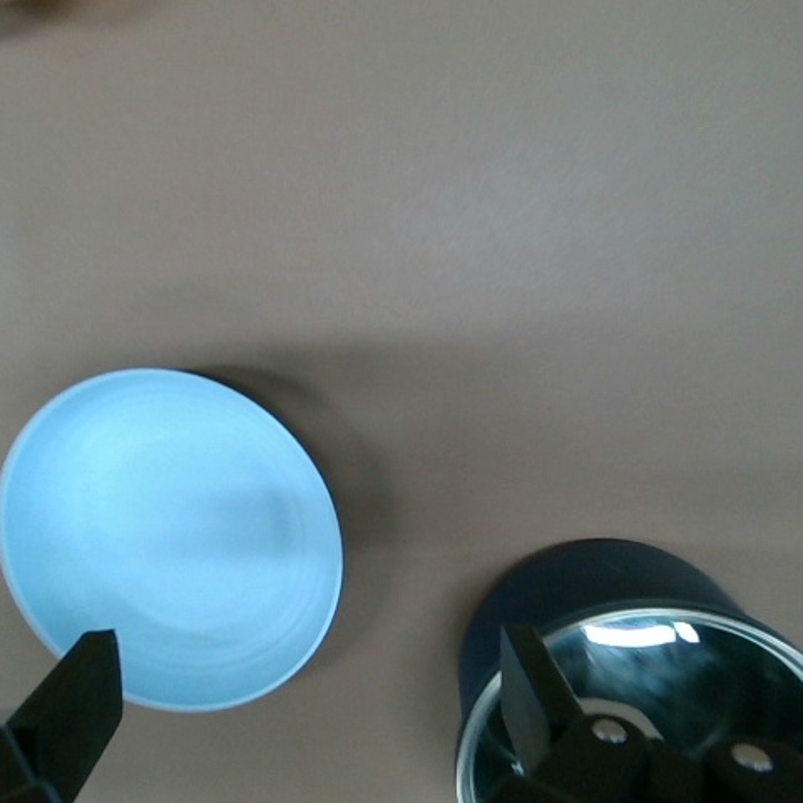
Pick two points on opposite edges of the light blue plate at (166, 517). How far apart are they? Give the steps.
Actual size ≈ 19.7 cm
Opposite edges: (17, 441), (323, 634)
Size in the image = √((323 − 17)² + (634 − 441)²) = 362 px
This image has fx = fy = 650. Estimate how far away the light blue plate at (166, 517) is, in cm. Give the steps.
Distance from the camera = focal length × actual size / size in the image = 650 × 19.7 / 362 = 35.4 cm
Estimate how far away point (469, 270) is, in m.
0.33
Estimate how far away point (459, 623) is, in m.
0.36
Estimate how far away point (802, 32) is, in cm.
29.4
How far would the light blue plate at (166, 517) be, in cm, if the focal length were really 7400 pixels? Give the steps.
Distance from the camera = focal length × actual size / size in the image = 7400 × 19.7 / 362 = 402.7 cm
